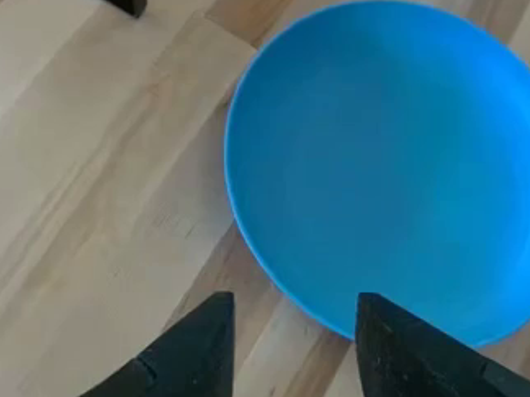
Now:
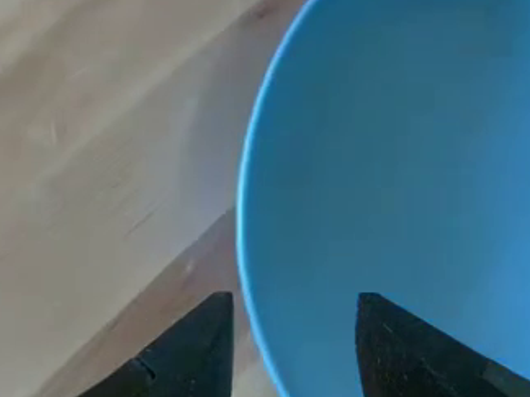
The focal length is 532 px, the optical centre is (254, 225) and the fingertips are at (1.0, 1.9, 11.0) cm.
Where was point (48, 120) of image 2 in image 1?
[125, 193]
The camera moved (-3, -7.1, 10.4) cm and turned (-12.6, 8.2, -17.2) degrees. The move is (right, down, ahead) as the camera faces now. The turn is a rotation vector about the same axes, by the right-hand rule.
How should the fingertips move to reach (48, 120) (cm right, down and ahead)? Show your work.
In image 1: (125, 193)
Lens distortion: small
Corrected for the turn = (125, 193) rotated by (12.6, -8.2, 17.2) degrees = (69, 16)
Disparity in y = 16 - 120 = -104 px
Pixels from centre = 16 - 225 = -209 px
Depth = (focal length × move down - pixels from centre × move ahead) / disparity = (532 × (-7.1) - (-209) × 10.4) / (-104) = (-3777.2 - (-2173.6)) / (-104) = -1603.6 / (-104) = 15.4 cm
Right of the camera = (x - centre x) × depth / focal length = (48 - 254) × 15.4 / 532 = -6.0 cm
Down from the camera = (y - centre y) × depth / focal length = (120 - 225) × 15.4 / 532 = -3.0 cm
From the fingertips = (right, down, depth) - fingertips = (-6.0, -3.0, 15.4) - (1.0, 1.9, 11.0) = (-7.0, -4.9, 4.4) cm
If I closed now, would that point be between the fingertips? no
